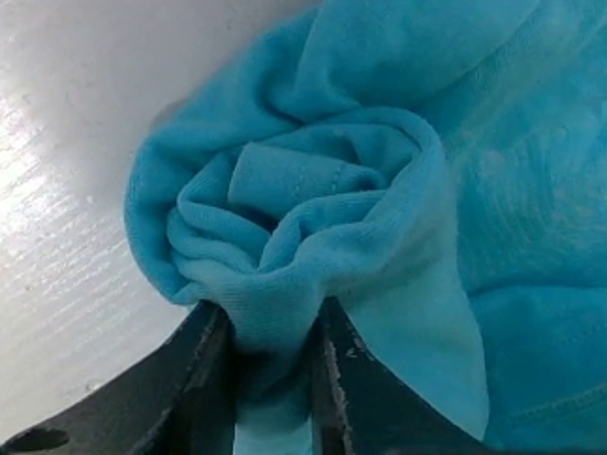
<question>is the gripper right of the teal t-shirt at pixel (555, 138)
Return a boolean.</question>
<answer>False</answer>
<question>Estimate depth: the teal t-shirt at pixel (555, 138). Roughly is fine.</question>
<answer>7 inches.</answer>
